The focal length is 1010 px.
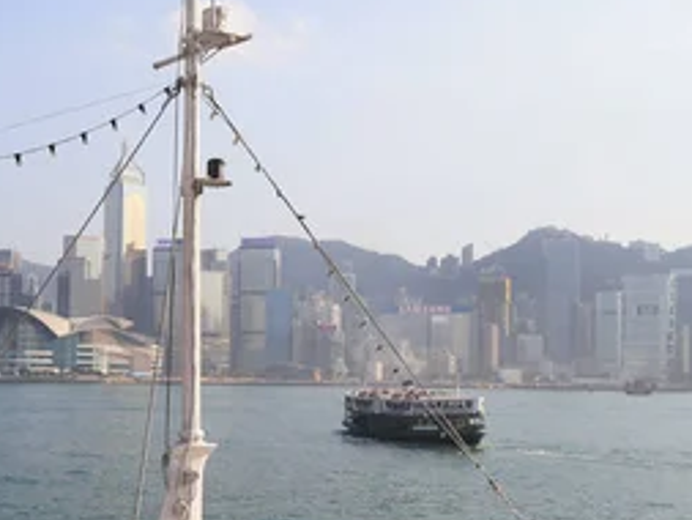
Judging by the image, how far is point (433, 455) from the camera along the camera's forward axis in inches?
2840

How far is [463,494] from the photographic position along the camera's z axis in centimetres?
5197

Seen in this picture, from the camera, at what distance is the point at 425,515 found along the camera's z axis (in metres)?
43.3

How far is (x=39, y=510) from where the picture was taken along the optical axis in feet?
130

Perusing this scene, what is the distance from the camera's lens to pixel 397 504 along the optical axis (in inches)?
1841

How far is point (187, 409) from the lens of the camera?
11.4m

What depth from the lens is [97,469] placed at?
180 ft

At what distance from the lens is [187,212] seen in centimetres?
1162

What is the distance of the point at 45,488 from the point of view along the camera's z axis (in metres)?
45.9

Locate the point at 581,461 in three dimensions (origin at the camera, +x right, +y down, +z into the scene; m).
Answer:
(15.54, 13.67, 69.65)

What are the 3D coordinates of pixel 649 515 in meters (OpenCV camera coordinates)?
(12.80, 11.05, 44.58)
